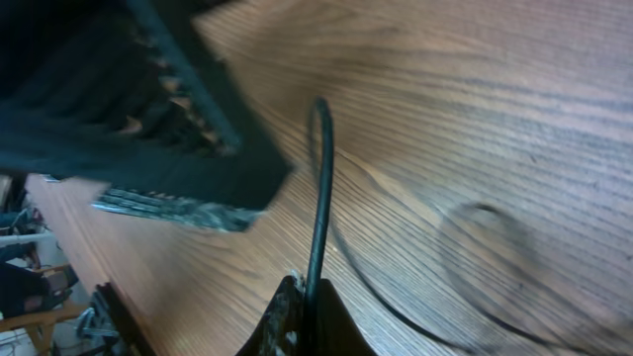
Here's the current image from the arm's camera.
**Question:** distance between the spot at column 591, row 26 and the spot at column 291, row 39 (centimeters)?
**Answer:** 25.3

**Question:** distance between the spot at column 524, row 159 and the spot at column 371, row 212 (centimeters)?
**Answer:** 12.3

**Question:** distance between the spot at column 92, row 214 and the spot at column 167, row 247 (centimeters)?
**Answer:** 22.0

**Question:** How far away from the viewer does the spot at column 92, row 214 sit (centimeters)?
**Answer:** 55.0

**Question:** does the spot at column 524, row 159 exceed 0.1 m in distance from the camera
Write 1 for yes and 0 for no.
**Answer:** 1

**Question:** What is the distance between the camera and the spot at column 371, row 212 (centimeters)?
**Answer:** 28.6

